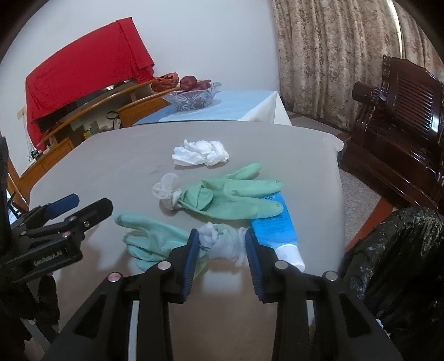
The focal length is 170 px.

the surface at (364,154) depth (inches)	30.2
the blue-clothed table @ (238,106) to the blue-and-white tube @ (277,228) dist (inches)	22.1
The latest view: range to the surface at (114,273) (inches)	2.5
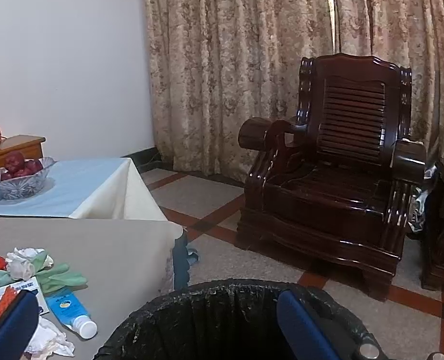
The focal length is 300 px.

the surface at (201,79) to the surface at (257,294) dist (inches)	84.3
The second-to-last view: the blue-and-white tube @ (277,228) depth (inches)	6.6
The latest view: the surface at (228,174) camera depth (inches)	95.8
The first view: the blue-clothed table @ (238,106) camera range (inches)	23.5
